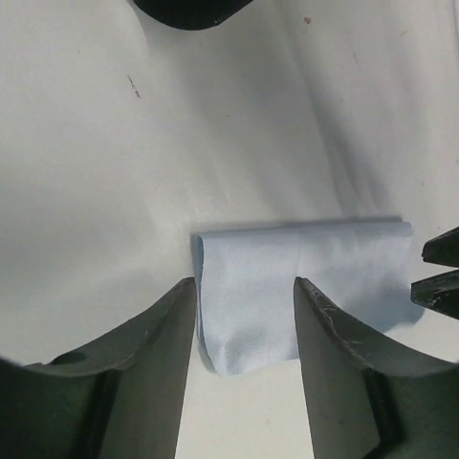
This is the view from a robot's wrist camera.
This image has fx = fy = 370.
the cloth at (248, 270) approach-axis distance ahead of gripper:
1 inch
